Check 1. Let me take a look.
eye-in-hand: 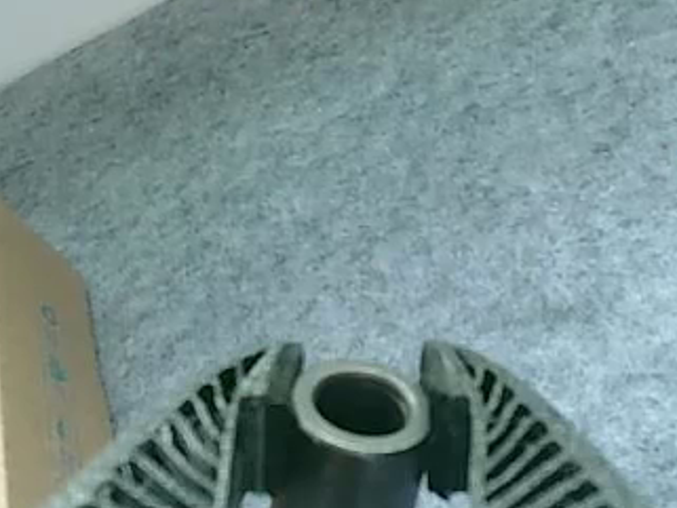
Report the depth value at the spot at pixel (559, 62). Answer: Estimated at 30.1 cm.
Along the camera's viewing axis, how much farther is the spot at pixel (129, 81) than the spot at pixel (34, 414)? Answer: Something like 15.4 cm.
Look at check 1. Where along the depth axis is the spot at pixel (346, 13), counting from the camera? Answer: About 36.8 cm from the camera.
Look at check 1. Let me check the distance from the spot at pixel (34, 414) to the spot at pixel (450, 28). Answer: roughly 18.9 cm
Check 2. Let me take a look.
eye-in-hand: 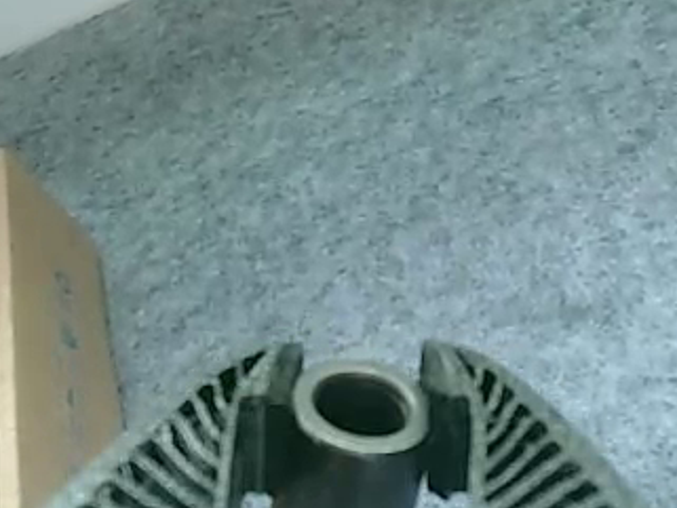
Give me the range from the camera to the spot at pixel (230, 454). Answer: Depth: 10.5 cm.
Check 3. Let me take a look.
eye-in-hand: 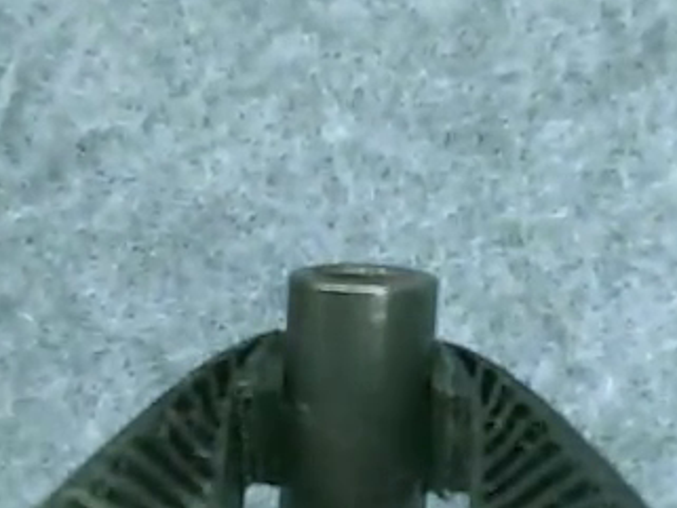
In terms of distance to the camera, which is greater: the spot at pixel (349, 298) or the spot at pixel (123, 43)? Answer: The spot at pixel (123, 43) is further.
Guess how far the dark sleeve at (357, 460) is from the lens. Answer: 11.6 cm from the camera.
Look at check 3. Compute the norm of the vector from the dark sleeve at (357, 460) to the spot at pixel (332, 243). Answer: Close to 5.1 cm.
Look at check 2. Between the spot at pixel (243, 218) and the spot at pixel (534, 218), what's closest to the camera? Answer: The spot at pixel (534, 218) is the nearer one.
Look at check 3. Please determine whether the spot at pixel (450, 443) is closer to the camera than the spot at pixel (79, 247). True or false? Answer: True.
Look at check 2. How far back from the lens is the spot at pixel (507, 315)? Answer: Approximately 25.0 cm.
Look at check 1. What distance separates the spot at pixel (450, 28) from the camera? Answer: 33.6 cm.
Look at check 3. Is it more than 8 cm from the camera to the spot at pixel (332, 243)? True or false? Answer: True.
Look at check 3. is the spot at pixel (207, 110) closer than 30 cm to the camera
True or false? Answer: True.
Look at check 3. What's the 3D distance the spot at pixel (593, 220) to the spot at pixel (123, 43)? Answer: Straight line: 8.5 cm.
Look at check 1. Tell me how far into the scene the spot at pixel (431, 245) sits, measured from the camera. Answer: It's 27.7 cm away.
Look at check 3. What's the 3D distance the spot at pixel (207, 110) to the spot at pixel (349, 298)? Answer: roughly 6.2 cm
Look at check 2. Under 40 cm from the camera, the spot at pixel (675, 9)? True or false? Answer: True.
